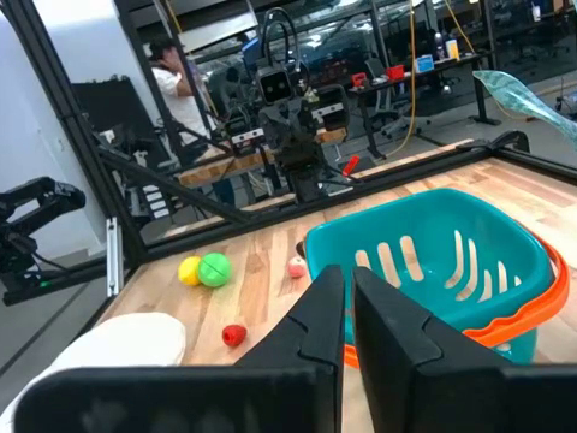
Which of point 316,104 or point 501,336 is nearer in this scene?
point 501,336

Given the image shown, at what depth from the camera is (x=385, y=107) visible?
11.856ft

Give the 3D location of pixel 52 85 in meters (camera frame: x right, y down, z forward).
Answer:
(-0.422, -0.234, 0.721)

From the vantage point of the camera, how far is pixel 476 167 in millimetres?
695

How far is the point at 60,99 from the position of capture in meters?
0.725

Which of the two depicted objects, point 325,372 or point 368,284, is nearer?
point 325,372

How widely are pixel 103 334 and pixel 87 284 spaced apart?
445 millimetres

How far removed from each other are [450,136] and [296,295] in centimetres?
328.5

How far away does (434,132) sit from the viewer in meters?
3.604

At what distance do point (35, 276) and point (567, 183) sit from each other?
962 millimetres

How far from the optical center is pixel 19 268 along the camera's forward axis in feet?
2.659

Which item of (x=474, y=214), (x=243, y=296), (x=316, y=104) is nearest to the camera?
(x=474, y=214)

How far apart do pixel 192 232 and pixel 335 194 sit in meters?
0.297

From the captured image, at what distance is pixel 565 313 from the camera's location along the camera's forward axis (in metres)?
0.312

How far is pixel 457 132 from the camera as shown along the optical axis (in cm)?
339.2

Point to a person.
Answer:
[166,65]

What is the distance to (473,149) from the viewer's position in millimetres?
757

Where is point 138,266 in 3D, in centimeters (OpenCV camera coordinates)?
(-28.9, 9.7, 77.6)
